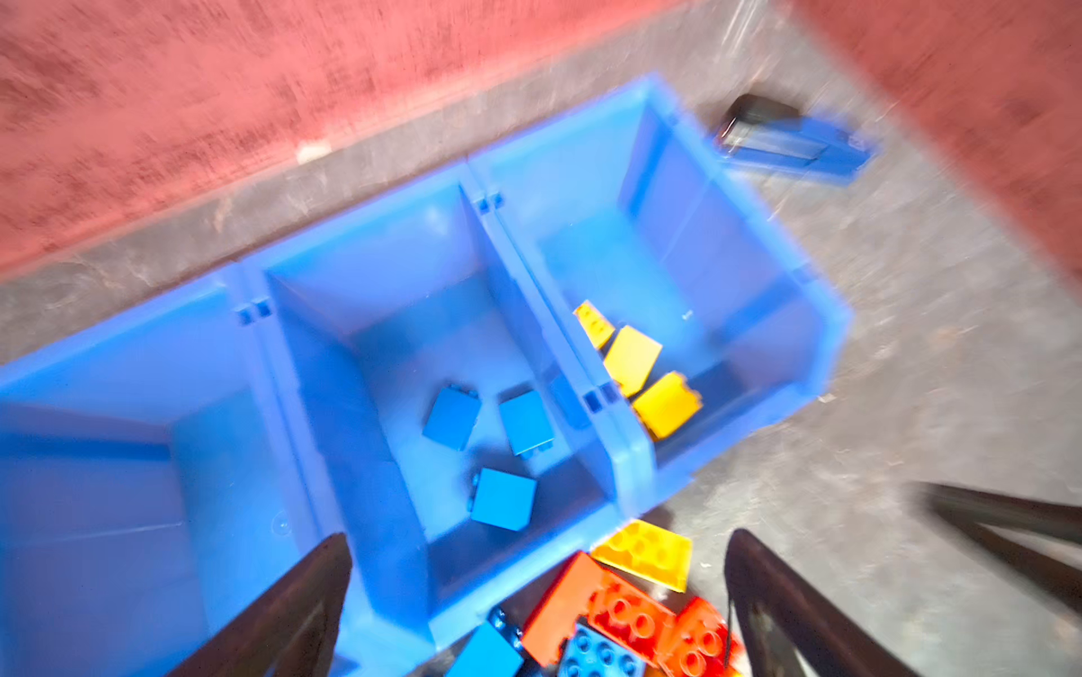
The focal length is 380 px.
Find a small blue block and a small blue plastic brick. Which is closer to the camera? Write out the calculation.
Small blue block: at (501, 499), depth ~ 25.9 cm
Small blue plastic brick: at (452, 419), depth ~ 29.3 cm
Comparison: 25.9 < 29.3
Answer: small blue block
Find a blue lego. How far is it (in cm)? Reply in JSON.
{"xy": [486, 652], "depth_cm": 23.4}
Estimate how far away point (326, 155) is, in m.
0.40
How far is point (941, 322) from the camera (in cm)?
34.4
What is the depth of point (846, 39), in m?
0.48
